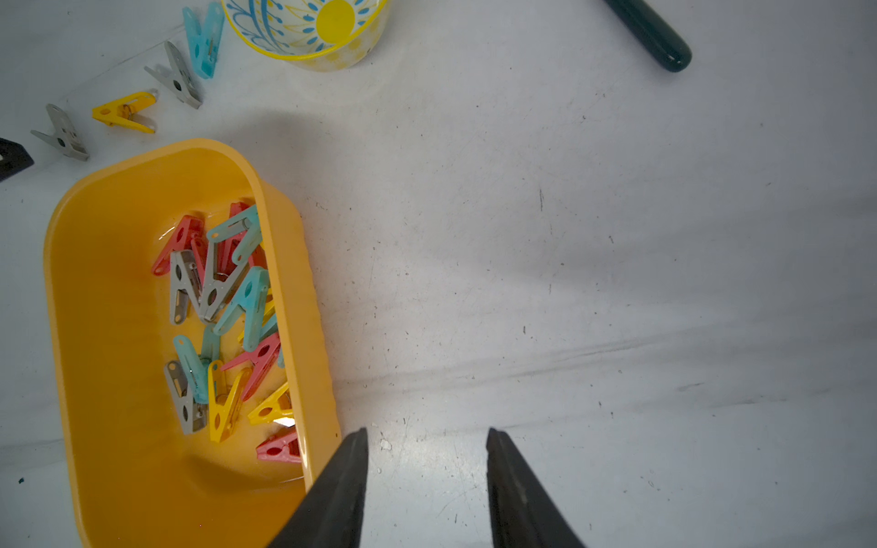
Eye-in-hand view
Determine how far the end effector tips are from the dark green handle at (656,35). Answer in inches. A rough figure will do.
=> 10 in
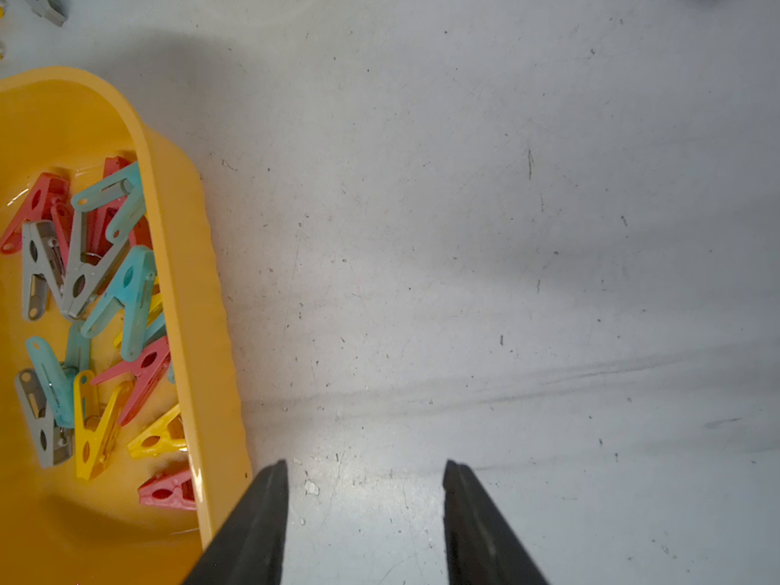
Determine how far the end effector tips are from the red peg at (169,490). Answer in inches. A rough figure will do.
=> 7 in
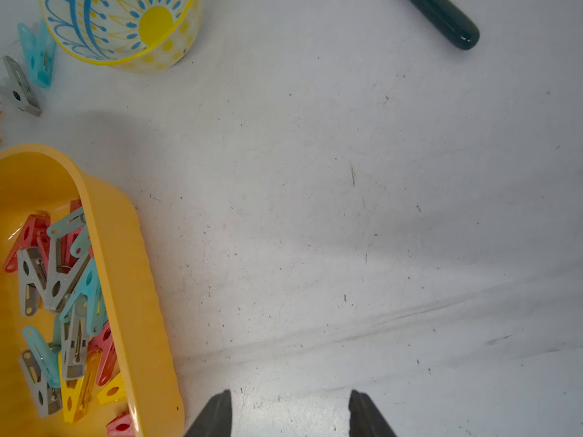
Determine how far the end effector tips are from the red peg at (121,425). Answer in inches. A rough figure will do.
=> 8 in
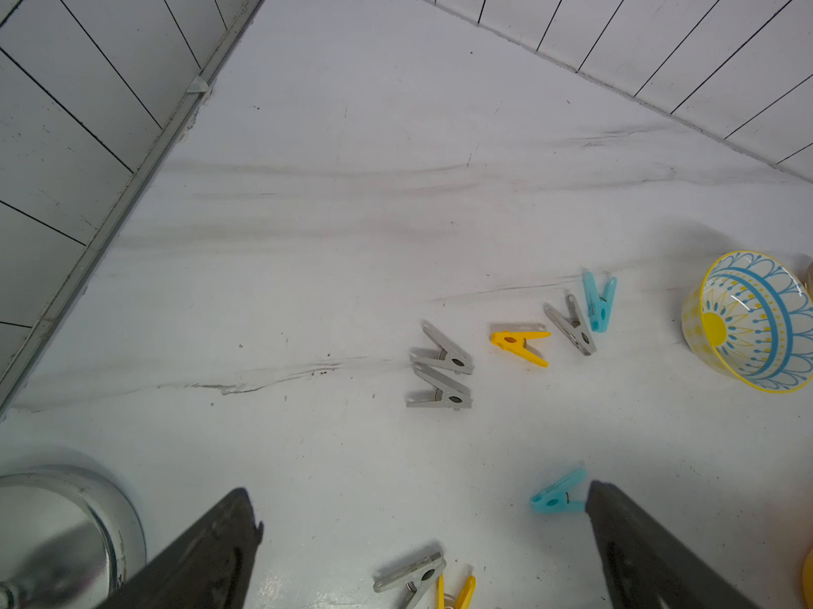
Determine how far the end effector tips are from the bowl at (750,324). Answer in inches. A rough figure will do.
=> 17 in
